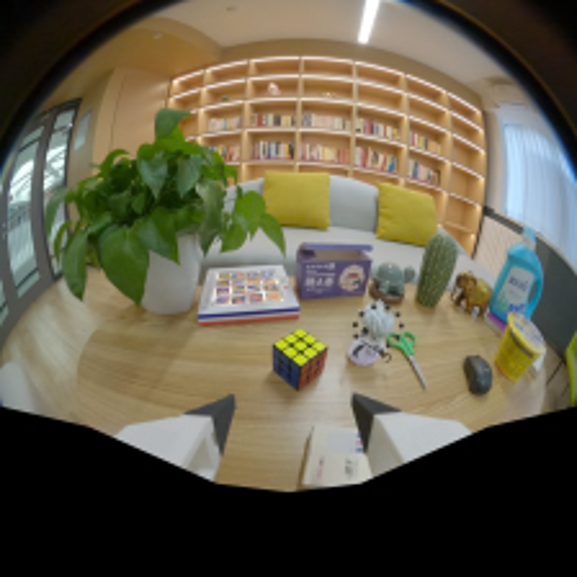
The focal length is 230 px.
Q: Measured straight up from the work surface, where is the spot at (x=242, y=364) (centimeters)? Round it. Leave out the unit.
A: 0
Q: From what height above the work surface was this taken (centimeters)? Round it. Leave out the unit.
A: 26
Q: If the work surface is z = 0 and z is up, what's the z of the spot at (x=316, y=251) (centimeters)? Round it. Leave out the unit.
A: 11
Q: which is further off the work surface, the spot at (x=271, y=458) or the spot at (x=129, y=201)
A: spot at (x=129, y=201)
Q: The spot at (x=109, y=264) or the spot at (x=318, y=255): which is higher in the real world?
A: spot at (x=109, y=264)
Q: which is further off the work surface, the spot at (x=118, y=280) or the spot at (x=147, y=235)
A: spot at (x=147, y=235)
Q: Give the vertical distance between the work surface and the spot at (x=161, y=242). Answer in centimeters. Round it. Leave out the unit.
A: 18
